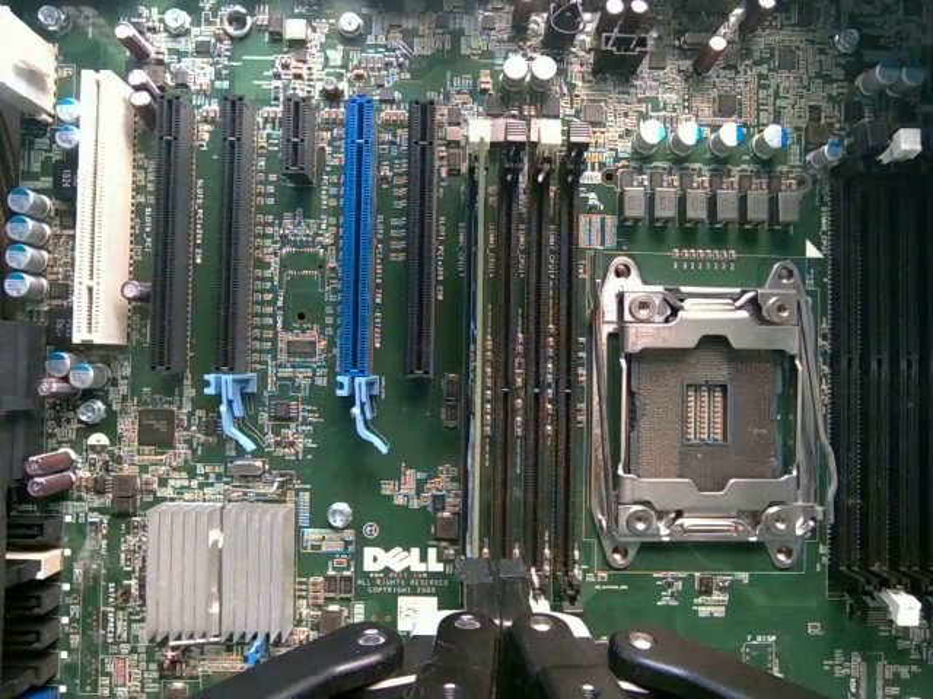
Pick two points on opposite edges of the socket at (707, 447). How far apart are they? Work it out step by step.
Physical size ≈ 8.5 cm
Endpoints: (707, 287), (707, 543)
Size in pixels = 543 - 287 = 256 px
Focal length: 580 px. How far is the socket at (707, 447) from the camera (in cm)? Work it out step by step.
Depth = focal length * physical size / size in pixels = 580 * 8.5 / 256 = 19.3 cm
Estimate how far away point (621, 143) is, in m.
0.196
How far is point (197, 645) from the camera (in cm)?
18.8
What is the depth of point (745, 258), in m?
0.196
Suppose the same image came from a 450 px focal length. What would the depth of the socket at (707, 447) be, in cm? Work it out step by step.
Depth = focal length * physical size / size in pixels = 450 * 8.5 / 256 = 14.9 cm
